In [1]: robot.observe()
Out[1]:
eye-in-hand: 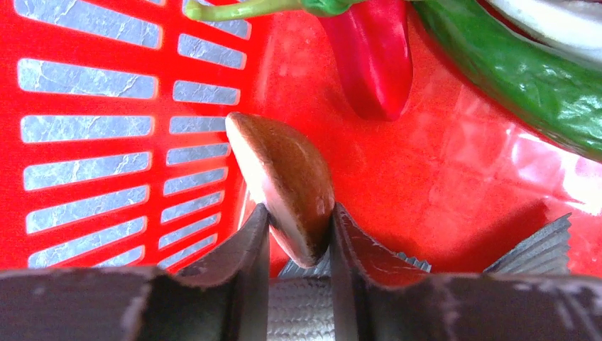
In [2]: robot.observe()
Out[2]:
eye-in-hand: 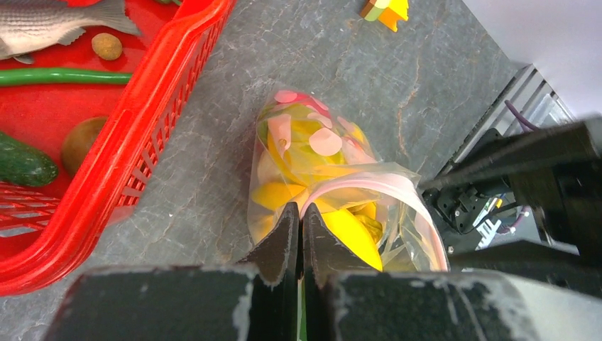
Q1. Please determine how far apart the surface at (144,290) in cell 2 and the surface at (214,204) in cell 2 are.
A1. 33.3 cm

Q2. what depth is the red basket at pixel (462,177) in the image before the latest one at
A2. 13.8 cm

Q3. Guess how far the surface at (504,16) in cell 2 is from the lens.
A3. 58.1 cm

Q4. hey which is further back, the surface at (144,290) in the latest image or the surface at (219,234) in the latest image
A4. the surface at (219,234) in the latest image

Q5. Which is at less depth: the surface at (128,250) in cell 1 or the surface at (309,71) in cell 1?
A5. the surface at (128,250) in cell 1

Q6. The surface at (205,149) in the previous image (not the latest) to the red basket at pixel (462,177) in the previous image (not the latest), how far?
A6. 12.1 cm

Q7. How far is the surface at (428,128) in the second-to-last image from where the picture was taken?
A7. 13.9 cm

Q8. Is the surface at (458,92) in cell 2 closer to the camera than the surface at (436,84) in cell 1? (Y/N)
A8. N

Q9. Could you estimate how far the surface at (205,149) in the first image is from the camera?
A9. 15.0 cm

